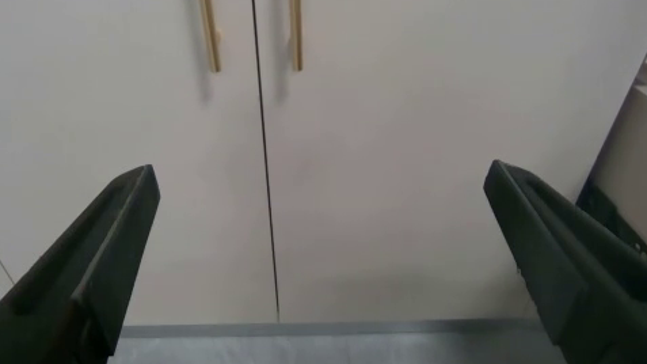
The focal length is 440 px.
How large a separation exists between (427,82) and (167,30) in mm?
272

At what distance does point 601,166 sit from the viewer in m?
0.579

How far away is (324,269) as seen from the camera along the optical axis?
2.174 ft

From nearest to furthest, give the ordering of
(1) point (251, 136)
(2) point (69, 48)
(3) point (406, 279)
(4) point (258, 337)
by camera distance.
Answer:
1. (2) point (69, 48)
2. (1) point (251, 136)
3. (3) point (406, 279)
4. (4) point (258, 337)

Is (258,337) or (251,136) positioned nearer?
(251,136)

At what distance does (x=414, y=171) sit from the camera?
0.555 metres

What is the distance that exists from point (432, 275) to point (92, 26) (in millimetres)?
563

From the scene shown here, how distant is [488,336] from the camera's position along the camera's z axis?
0.851 metres

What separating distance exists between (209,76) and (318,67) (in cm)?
11.3

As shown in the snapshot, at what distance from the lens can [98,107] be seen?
0.461 m

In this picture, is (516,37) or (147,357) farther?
(147,357)

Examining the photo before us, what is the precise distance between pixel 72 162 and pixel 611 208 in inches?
26.19

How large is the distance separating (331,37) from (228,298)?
1.453 ft

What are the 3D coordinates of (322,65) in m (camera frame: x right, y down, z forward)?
(-0.002, -0.120, 0.456)

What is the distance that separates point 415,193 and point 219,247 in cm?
28.2

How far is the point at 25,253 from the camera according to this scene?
584mm

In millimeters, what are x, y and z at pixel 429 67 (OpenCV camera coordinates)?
(109, -120, 468)

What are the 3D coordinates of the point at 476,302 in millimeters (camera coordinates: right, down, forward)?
(256, 202, 744)

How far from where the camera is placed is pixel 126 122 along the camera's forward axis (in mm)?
475

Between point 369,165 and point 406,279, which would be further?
point 406,279

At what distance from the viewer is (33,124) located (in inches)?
18.26

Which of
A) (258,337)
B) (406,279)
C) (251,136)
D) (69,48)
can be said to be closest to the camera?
(69,48)

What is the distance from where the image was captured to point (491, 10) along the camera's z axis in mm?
436
